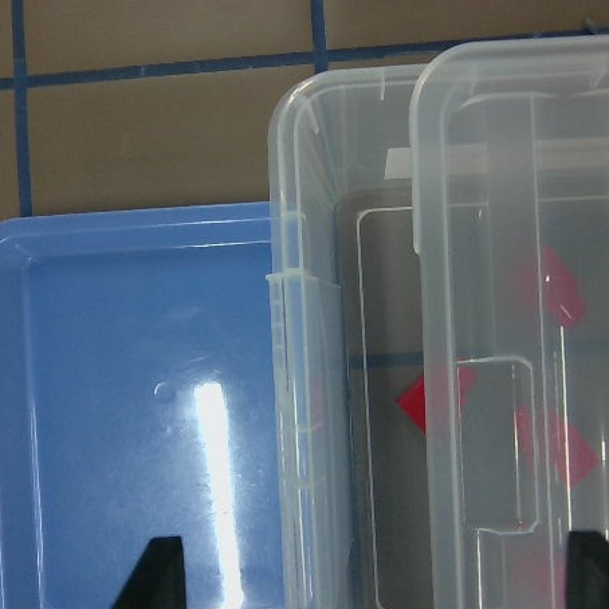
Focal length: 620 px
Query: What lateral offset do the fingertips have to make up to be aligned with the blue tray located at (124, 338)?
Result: left: 17.0 centimeters
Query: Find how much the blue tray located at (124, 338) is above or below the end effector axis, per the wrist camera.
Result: up: 0.9 centimeters
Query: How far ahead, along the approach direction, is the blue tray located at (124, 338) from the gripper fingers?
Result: roughly 32.6 centimeters
